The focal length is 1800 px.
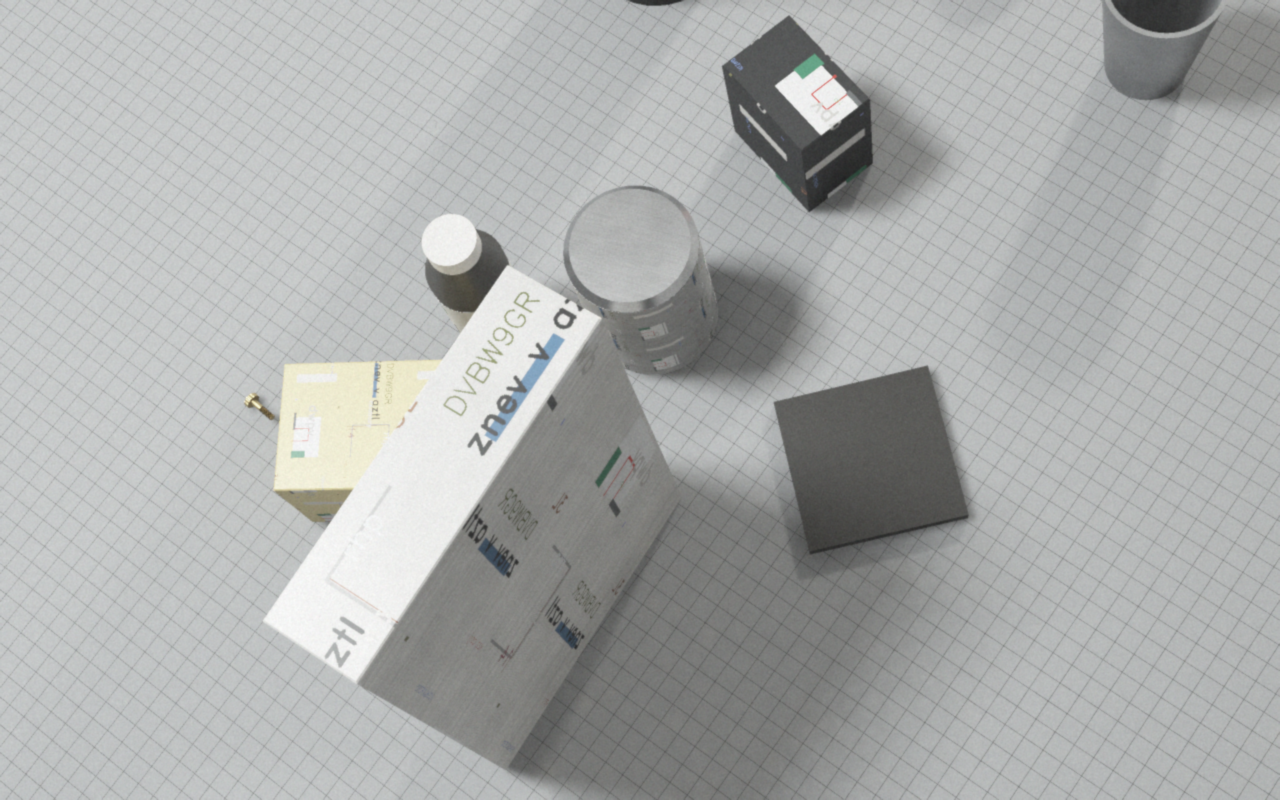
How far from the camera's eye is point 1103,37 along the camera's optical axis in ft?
3.43

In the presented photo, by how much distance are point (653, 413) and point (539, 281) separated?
0.365 feet

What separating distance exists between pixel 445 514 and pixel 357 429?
266mm

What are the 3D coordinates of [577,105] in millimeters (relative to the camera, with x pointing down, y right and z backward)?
(-183, -39, -1123)

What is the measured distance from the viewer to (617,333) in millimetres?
995

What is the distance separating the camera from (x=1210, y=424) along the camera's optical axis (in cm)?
100.3

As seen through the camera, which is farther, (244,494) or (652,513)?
(244,494)

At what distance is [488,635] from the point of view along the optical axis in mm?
848

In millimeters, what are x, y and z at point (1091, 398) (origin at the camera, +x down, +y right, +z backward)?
(-1, 255, -1017)

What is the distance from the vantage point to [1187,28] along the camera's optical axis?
1.05m

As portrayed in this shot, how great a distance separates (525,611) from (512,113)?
0.38 meters

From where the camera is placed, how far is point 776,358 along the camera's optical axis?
1.05m

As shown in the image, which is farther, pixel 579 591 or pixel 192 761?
pixel 192 761

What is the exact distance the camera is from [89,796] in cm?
102.6

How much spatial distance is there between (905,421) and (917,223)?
12.6 cm

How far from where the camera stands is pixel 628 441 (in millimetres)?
887
